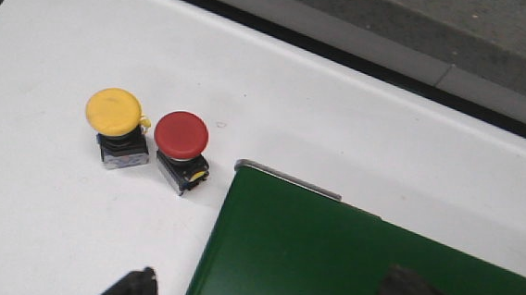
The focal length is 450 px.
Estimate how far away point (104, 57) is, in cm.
42.2
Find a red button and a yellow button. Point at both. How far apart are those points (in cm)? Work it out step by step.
Red button: pixel (180, 132), depth ≈ 32.4 cm
Yellow button: pixel (114, 111), depth ≈ 32.4 cm
Offset in the image plane ≈ 4.9 cm
Depth offset = 32.4 − 32.4 = 0.0 cm
Straight-line distance = √(offset in the image plane² + depth offset²) = √(4.9² + 0.0²) = 4.9 cm
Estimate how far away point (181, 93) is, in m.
0.420
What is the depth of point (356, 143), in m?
0.432
